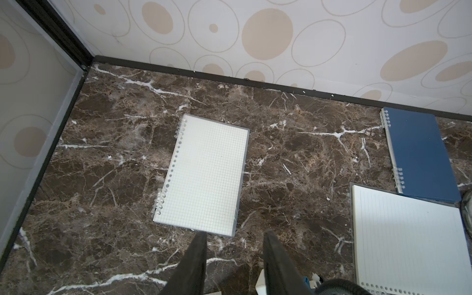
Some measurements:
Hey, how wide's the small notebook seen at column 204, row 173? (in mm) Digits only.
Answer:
151
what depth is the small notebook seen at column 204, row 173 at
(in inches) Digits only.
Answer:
13.2
